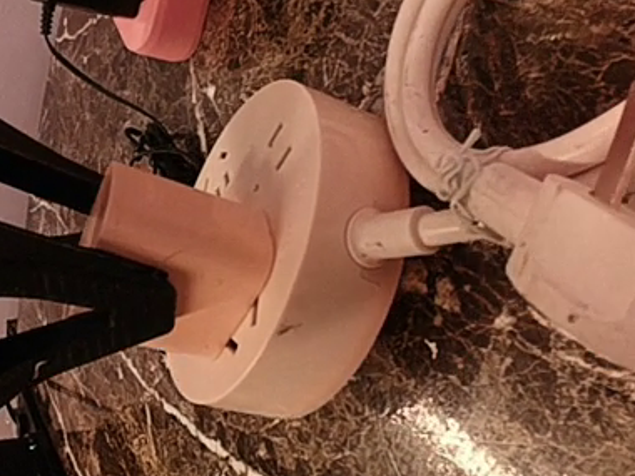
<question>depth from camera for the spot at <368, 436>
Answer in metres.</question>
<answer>Around 0.179 m.</answer>
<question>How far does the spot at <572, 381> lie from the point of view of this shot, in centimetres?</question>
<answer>About 12.8 cm.</answer>
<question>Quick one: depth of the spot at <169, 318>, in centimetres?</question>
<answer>The spot at <169, 318> sits about 12.8 cm away.</answer>
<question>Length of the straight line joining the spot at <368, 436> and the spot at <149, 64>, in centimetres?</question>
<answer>About 24.7 cm apart.</answer>
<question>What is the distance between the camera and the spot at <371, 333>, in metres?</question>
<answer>I'd say 0.137 m.</answer>
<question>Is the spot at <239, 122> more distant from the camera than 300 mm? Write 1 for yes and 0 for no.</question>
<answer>0</answer>
